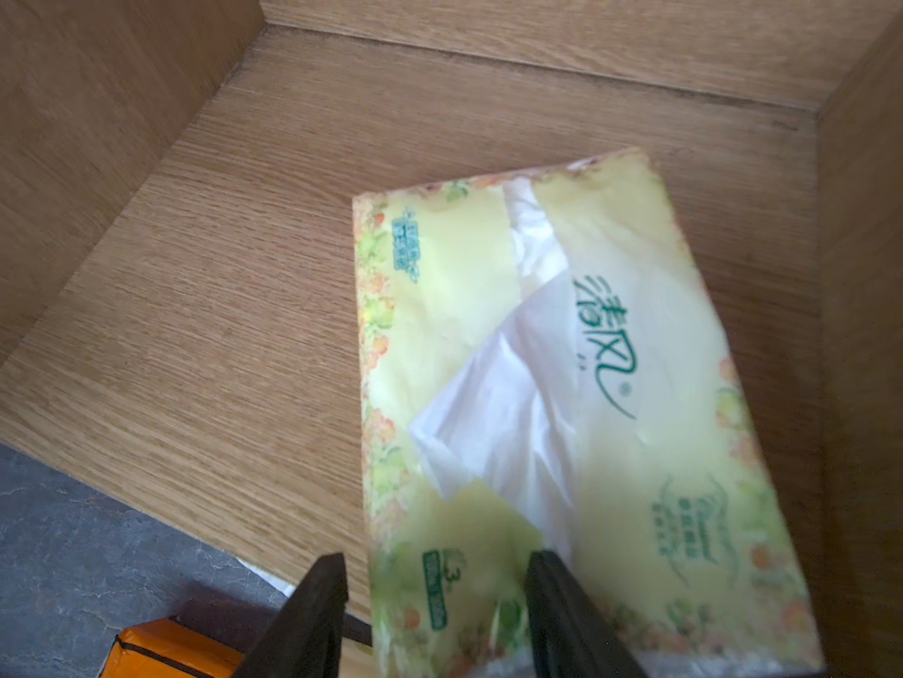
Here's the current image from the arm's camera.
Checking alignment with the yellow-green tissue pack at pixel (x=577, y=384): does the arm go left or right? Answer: Right
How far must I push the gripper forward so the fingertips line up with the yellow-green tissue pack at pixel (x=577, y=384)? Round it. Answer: 0.03 meters
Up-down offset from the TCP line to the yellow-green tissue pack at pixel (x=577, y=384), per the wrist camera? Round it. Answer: 0.03 meters up
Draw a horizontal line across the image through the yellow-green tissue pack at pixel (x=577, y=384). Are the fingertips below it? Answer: Yes
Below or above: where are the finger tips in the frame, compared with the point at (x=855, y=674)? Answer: Above
